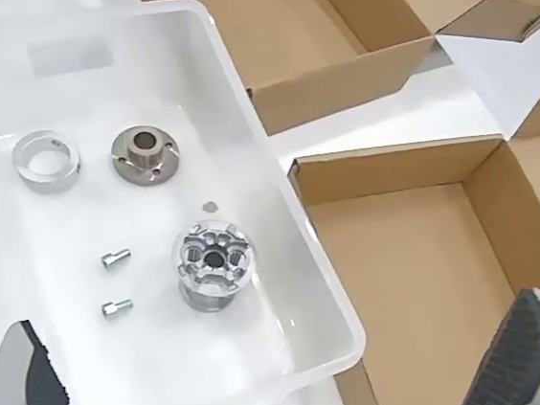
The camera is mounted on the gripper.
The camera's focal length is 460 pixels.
Between the upright slotted spool located at (x=209, y=266) and the flanged hub located at (x=143, y=154), the greater distance from the camera belongs to the flanged hub.
The flanged hub located at (x=143, y=154) is roughly 5.5 centimeters across.
